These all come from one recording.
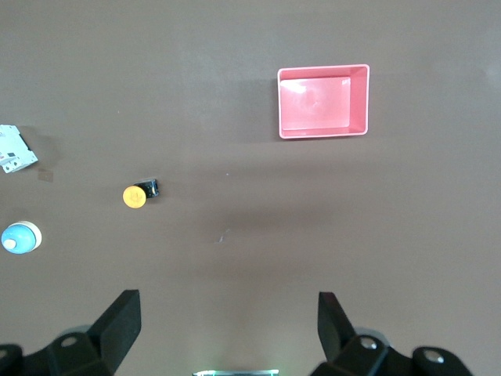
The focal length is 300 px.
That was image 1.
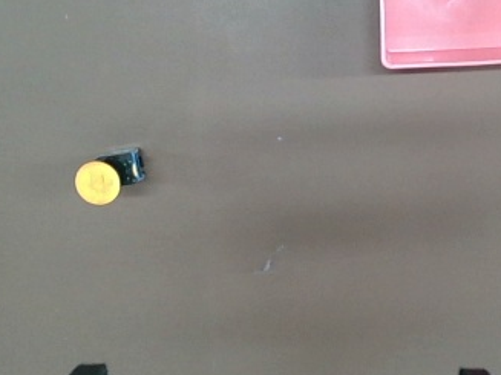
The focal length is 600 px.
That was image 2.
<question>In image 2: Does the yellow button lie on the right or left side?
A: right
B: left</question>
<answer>B</answer>
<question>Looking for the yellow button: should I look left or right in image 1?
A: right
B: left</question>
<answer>B</answer>
